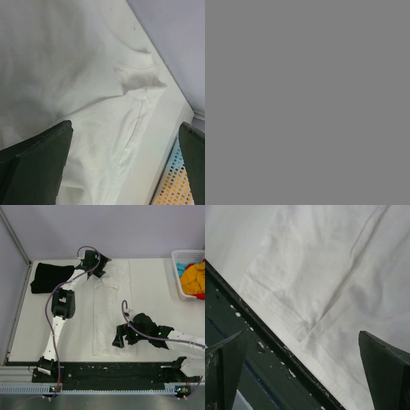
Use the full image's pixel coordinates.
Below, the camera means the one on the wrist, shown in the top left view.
<question>Under 5in from my fingertips to the white cloth at pixel x=46, y=64?</question>
<answer>yes</answer>
